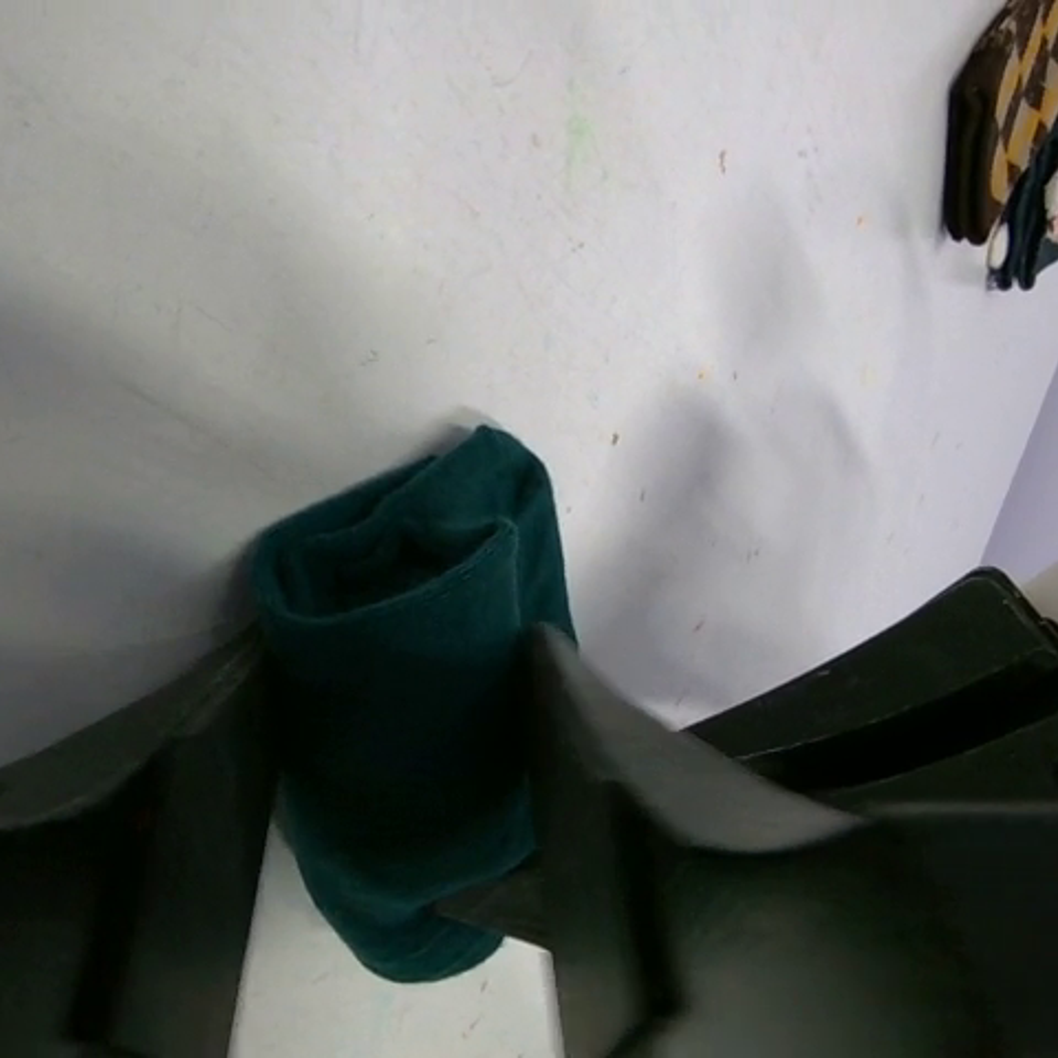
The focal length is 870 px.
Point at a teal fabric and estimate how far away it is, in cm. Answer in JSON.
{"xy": [369, 662], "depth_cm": 13.0}
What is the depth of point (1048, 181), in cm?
41.4
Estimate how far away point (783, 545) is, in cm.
33.2
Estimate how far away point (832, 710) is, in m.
0.17
